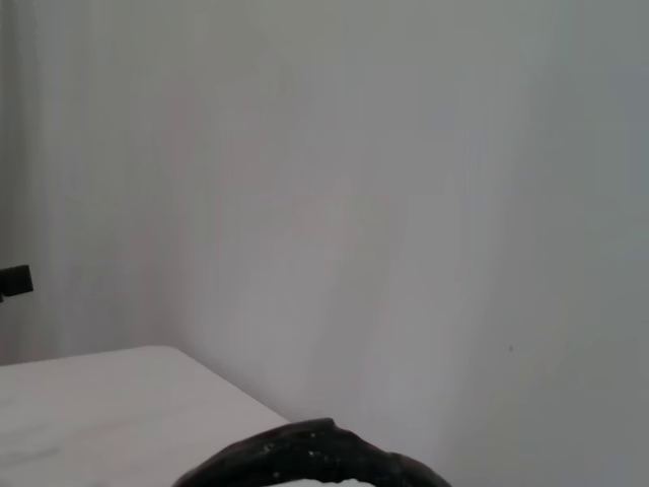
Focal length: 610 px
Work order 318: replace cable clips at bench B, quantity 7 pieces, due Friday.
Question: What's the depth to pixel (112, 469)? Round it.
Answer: 0.50 metres

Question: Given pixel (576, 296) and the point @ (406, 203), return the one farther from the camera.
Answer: The point @ (406, 203)

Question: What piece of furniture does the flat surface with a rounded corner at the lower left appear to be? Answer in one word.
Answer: Table

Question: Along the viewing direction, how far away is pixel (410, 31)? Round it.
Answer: 0.49 metres

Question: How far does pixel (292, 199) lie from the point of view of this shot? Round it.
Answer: 0.60 metres

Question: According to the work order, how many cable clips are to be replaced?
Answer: 7 pieces

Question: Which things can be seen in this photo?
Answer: White table, pale wall, black curved object, small black object

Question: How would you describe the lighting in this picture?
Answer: Dim and soft

